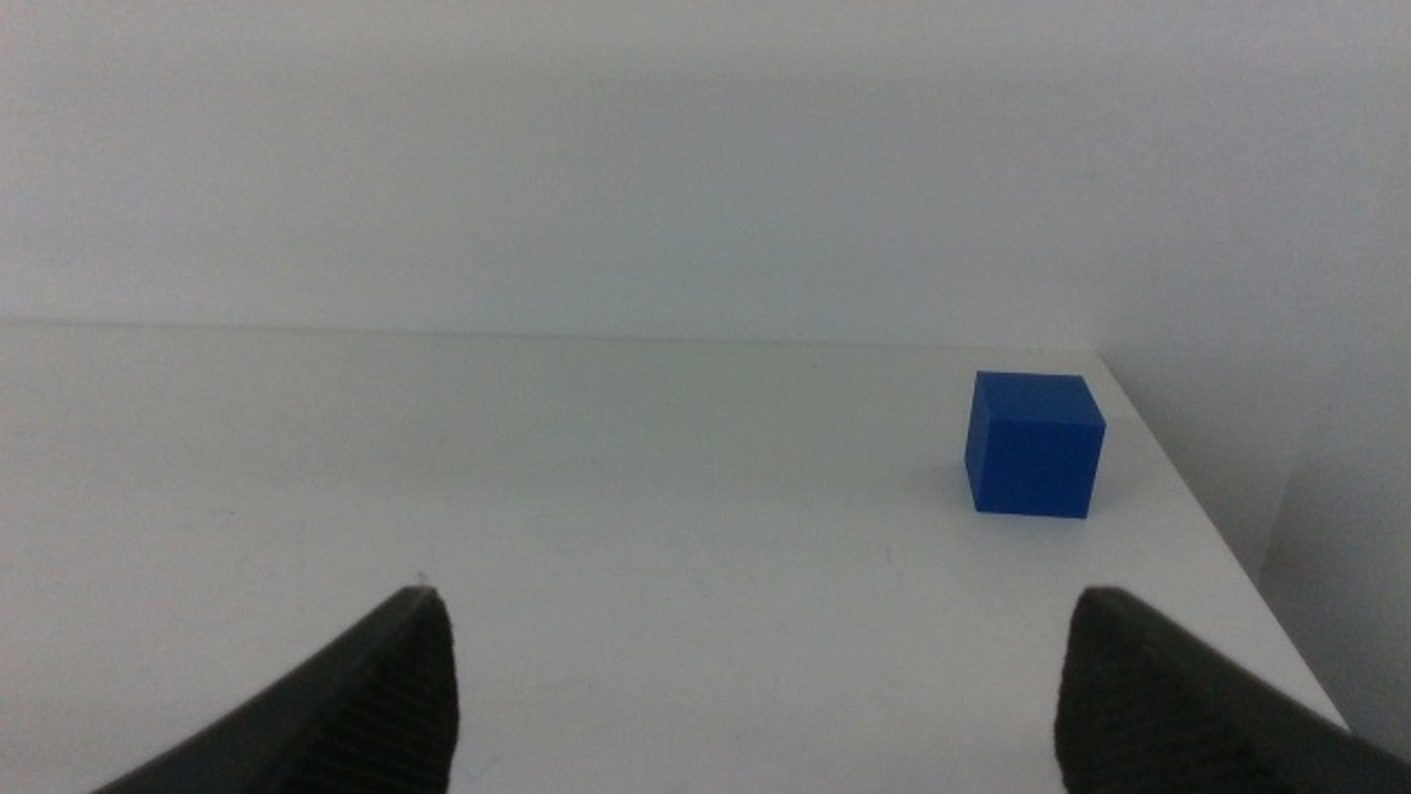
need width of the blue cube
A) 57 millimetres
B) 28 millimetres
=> A) 57 millimetres
